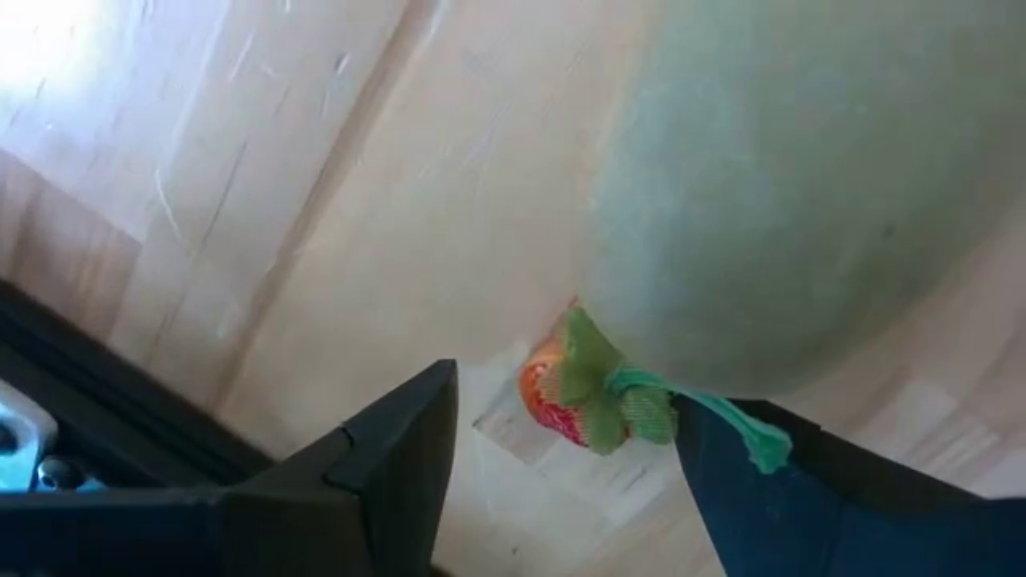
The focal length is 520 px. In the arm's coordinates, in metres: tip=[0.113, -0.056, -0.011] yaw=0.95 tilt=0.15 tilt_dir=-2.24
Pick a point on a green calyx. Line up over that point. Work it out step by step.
Green calyx: at (565, 393)
Where the gripper would land: (565, 384)
Gap right in the image ≈ 0.000 m
Gap up in the image ≈ 0.003 m
Image right, in the arm's axes = (cos(yaw), sin(yaw)) = (cos(0.95), sin(0.95)) = (0.582, 0.813)
Image up, in the arm's axes = (-sin(yaw), cos(yaw)) = (-0.813, 0.582)
Move = gap right × image right + gap up × image up = 0.000 × (0.582, 0.813) + 0.003 × (-0.813, 0.582) = (-0.002, 0.002) m
Target = tip + move = (0.113, -0.056) + (-0.002, 0.002) = (0.111, -0.054) m
Length of the move = √((-0.002)² + 0.002²) = 0.003 m
Lined up to begin with (within 0.02 m)? 0.003 < 0.02, so yes
